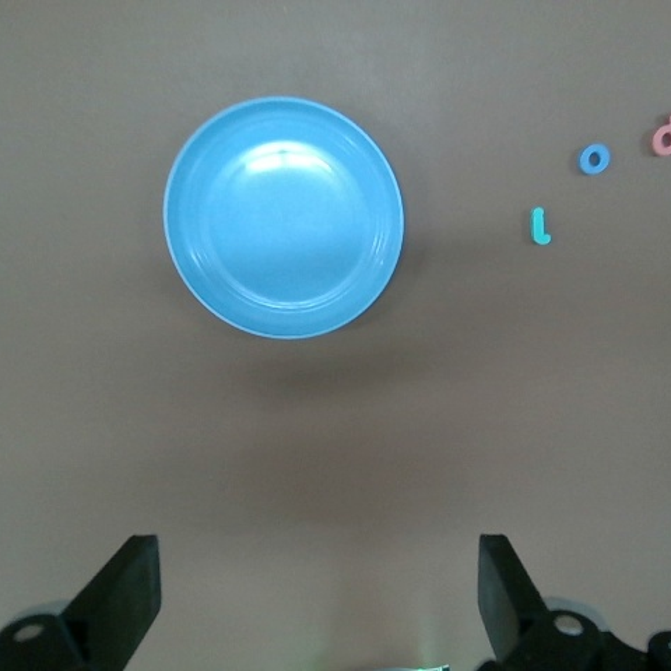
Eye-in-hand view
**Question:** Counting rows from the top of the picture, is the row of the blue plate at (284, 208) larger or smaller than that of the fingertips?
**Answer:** smaller

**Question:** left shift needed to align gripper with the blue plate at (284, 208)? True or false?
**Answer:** true

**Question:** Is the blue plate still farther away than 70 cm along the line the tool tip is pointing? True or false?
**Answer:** false

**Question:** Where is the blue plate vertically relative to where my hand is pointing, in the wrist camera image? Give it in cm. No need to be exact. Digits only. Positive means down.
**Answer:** -15

